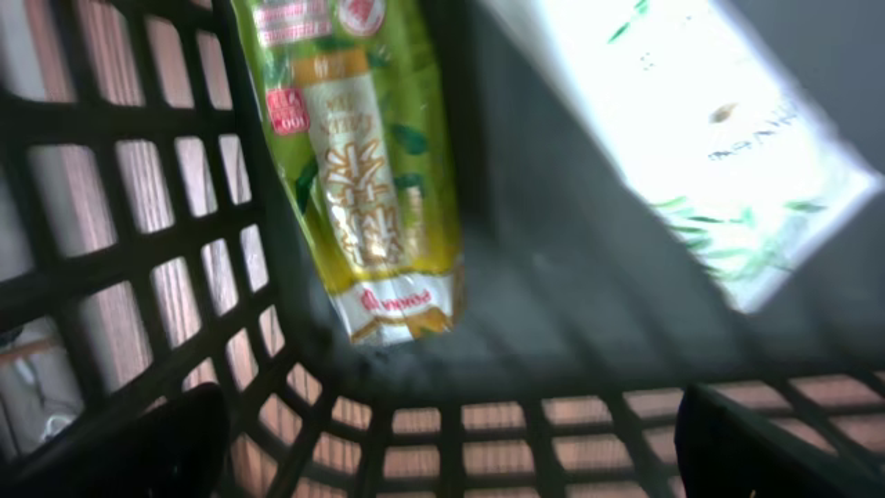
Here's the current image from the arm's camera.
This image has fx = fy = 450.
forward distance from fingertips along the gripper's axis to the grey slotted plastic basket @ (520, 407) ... 8 centimeters
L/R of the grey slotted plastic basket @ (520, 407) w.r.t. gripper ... right
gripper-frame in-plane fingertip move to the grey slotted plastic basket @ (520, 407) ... right by 3 centimeters and down by 8 centimeters
